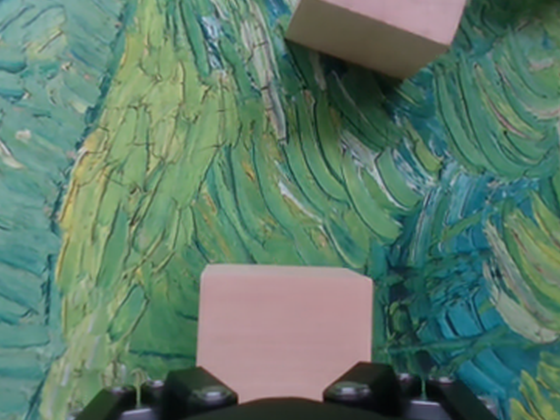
Relative to the camera, pixel (45, 357) sits at a depth of 11.4 inches.
Of pixel (244, 289) and pixel (416, 208), the camera is farther from pixel (416, 208).
Straight-line distance, pixel (225, 78) to pixel (244, 289): 4.1 inches.
The distance separating pixel (540, 118) and pixel (45, 357) is roughly 9.5 inches.
